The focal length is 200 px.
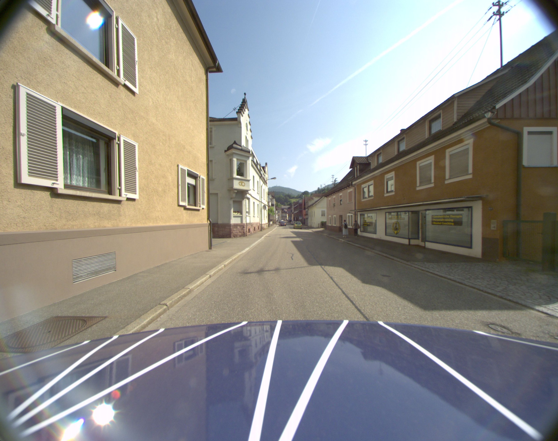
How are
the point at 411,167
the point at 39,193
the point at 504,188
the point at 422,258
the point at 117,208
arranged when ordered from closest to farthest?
the point at 39,193 → the point at 117,208 → the point at 504,188 → the point at 422,258 → the point at 411,167

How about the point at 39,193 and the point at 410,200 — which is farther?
the point at 410,200

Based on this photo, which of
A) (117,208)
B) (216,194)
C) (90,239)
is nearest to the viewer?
(90,239)

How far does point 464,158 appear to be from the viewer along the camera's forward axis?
8178 millimetres

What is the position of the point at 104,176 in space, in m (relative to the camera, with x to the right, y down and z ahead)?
(-4.11, -1.08, 4.59)

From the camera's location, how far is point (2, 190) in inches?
113

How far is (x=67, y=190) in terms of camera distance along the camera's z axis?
13.6ft

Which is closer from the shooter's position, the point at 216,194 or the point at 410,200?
the point at 410,200

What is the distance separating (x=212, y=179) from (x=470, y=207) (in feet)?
56.8

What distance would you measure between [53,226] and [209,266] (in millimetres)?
4080

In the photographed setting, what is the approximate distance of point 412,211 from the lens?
11424 mm

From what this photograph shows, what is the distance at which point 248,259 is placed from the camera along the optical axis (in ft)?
28.8

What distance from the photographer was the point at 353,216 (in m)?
20.6

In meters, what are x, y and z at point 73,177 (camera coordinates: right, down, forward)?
(-4.54, -0.99, 4.30)

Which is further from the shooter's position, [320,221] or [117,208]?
[320,221]

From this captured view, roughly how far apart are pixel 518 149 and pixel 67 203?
1279 cm

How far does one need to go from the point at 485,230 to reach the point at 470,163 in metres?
2.71

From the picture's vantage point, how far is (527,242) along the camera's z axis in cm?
690

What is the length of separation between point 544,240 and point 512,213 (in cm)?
162

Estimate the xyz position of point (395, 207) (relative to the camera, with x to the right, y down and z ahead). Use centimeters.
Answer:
(688, -91, 1168)

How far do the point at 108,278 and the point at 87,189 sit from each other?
6.91 ft

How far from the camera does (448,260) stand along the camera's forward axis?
8301 mm

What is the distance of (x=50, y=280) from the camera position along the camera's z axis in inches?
133
